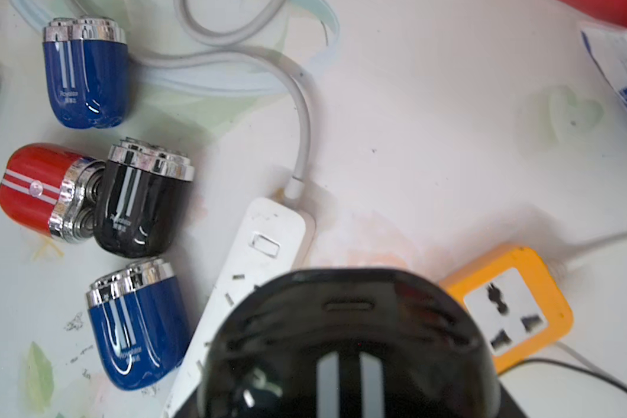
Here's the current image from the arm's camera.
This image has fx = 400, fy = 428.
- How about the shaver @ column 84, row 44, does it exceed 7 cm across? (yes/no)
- no
